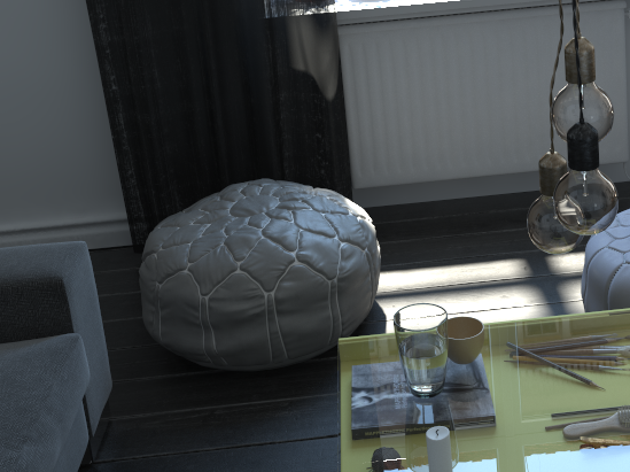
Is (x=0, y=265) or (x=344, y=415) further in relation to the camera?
(x=344, y=415)

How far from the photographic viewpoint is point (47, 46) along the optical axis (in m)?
3.41

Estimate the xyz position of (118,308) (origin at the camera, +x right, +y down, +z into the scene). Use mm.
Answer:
(-598, 212, 3248)

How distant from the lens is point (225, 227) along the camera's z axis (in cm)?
282

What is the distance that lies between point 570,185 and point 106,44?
240cm

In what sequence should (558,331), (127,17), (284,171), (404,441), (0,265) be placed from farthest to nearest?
(404,441), (558,331), (284,171), (127,17), (0,265)

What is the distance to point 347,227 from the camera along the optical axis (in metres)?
2.82

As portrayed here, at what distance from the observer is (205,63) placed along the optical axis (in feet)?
10.7

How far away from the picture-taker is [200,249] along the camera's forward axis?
274cm

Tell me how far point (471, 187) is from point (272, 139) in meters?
0.81

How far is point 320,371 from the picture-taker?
2767mm

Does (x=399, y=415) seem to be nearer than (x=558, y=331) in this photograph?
No

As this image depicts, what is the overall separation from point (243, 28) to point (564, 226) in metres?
2.14

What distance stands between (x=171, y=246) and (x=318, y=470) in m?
0.76

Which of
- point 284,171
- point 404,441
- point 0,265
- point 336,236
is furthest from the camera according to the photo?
point 404,441

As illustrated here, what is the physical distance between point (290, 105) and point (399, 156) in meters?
0.46

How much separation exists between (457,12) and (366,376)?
8.74 meters

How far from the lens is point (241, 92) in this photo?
3339 mm

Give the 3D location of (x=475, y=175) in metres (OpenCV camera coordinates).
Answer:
(0.57, -0.21, 3.58)

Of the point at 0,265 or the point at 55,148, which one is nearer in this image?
the point at 0,265

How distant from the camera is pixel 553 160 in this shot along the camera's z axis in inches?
48.7

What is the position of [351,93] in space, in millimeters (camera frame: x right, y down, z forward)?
(125, -487, 3474)

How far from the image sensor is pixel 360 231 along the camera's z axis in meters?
2.84
